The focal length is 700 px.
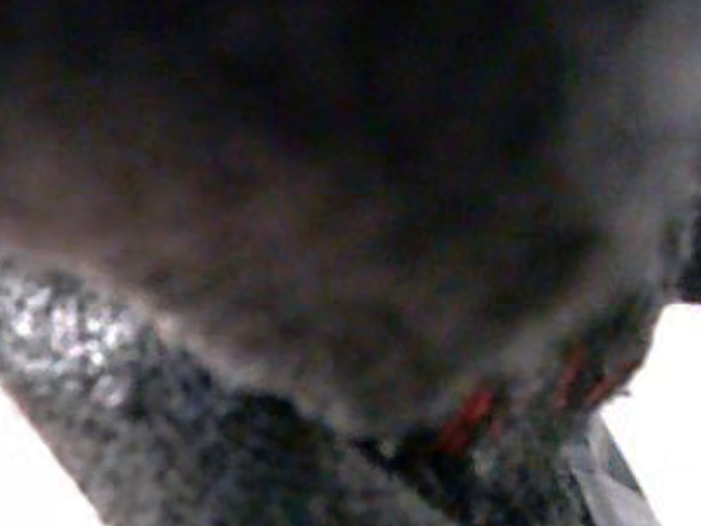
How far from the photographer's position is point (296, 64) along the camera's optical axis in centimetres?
3.8

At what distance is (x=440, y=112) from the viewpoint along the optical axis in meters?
0.042

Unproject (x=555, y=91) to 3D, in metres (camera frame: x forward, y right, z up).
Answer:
(0.043, 0.012, 0.010)

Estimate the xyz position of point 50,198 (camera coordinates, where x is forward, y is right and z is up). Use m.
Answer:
(0.043, -0.019, 0.004)

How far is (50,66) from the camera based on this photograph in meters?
0.037

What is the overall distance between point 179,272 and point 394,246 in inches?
0.63

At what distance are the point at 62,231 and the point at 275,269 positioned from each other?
0.015 meters

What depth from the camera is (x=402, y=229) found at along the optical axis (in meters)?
0.051

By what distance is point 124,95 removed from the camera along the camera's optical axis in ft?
0.127

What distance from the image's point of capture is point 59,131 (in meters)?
0.040

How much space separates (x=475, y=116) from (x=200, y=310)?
1.05 inches

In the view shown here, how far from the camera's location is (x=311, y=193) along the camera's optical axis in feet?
0.153

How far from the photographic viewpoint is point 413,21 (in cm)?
3.8

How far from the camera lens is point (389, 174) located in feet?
0.148

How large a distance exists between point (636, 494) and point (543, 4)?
0.228 ft

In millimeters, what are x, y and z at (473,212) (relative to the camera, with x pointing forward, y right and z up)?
(50, 8, 4)
